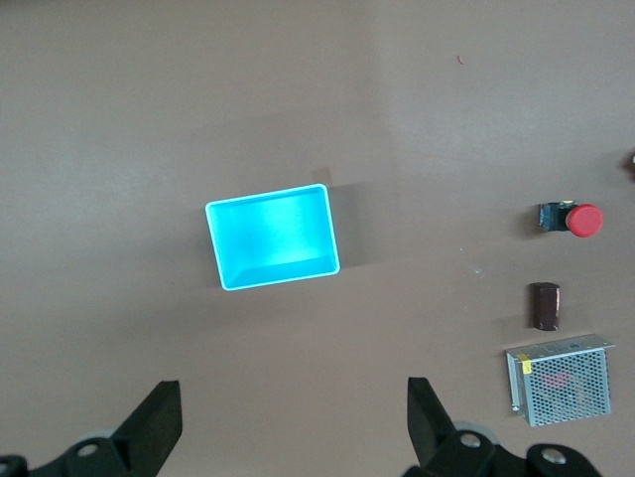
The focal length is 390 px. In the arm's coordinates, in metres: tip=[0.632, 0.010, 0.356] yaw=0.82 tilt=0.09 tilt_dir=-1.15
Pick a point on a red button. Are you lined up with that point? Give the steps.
Red button: at (585, 219)
Going straight down, the gripper lands at: (322, 243)
Gap right in the image ≈ 0.306 m
Gap up in the image ≈ 0.035 m
Image right, in the arm's axes = (cos(yaw), sin(yaw)) = (cos(0.82), sin(0.82)) = (0.682, 0.731)
Image up, in the arm's axes = (-sin(yaw), cos(yaw)) = (-0.731, 0.682)
Move = gap right · image right + gap up · image up = 0.306 · (0.682, 0.731) + 0.035 · (-0.731, 0.682) = (0.183, 0.248) m
Goal = tip + move = (0.632, 0.010) + (0.183, 0.248) = (0.815, 0.258) m
Distance to move = √(0.183² + 0.248²) = 0.308 m
Lined up (within 0.02 m)? 0.308 ≥ 0.02, so no
